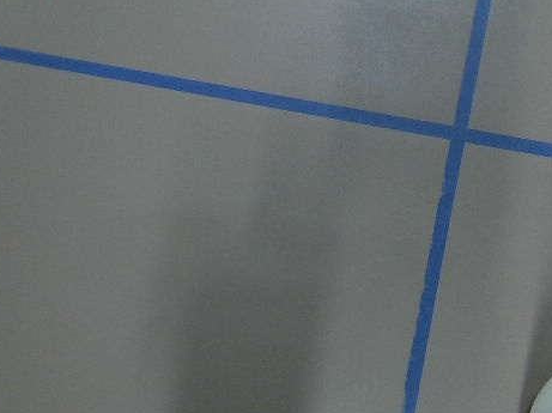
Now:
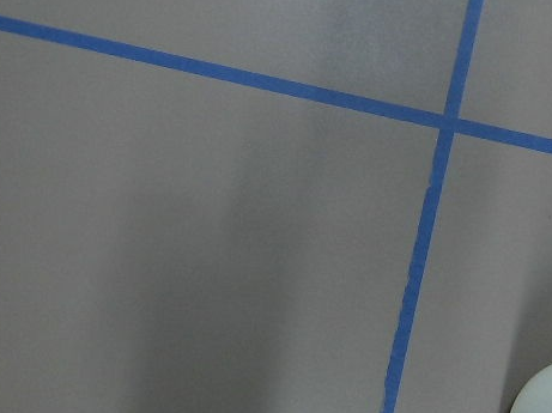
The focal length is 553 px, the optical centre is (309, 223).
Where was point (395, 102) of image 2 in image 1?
[406, 116]
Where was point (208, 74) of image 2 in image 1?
[228, 97]
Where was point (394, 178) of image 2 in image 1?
[408, 189]
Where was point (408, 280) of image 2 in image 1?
[425, 287]
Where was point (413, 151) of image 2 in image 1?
[425, 162]
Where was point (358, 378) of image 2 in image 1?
[379, 383]
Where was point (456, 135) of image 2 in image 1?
[467, 145]
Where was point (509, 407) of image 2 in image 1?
[529, 409]
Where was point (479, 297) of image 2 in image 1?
[495, 301]
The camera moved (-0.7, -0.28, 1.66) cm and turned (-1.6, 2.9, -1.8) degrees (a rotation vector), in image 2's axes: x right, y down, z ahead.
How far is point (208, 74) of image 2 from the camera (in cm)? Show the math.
Same point in image 1: (228, 97)
Lens distortion: small
Without the rotation = (228, 97) rotated by (1.6, -2.9, 1.8) degrees = (203, 77)
Shift in x = 203 − 208 = -5 px, too small to triangulate
Depth by eye ≈ 37.9 cm
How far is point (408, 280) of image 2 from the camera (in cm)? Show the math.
Same point in image 1: (425, 287)
Lens distortion: small
Without the rotation = (425, 287) rotated by (1.6, -2.9, 1.8) degrees = (394, 274)
Shift in x = 394 − 408 = -14 px
Pixels from centre = 394 − 309 = 85 px
Depth = (focal length × move right − pixels from centre × move ahead) ÷ shift = (553 × (-0.7) − 85 × 1.66) ÷ (-14) = (-387.1 − 141.1) ÷ (-14) = -528.2 ÷ (-14) = 37.7 cm
